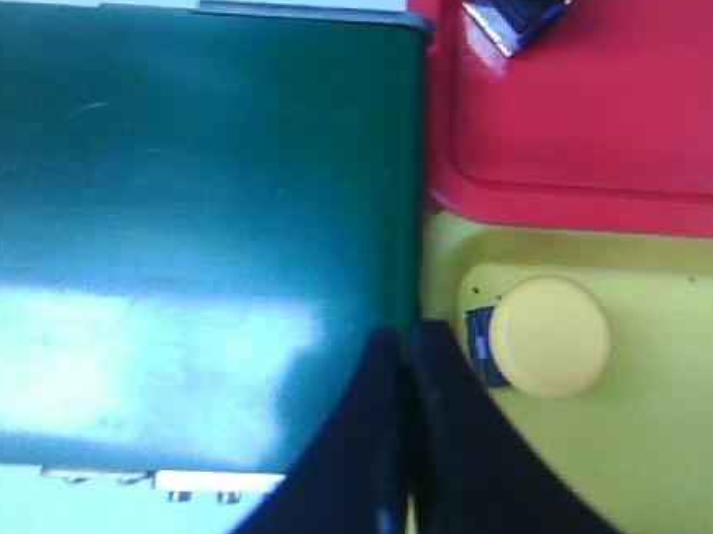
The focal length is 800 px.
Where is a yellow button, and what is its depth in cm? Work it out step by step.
Location: (549, 331)
Edge pixels: (549, 277), (549, 397)
Span in pixels = 397 - 277 = 120 px
True span ≈ 3.6 cm
Depth = focal length * true span / span in pixels = 800 * 3.6 / 120 = 24.0 cm
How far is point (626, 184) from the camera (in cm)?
33.8
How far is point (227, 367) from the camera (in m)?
0.248
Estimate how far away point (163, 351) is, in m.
0.248
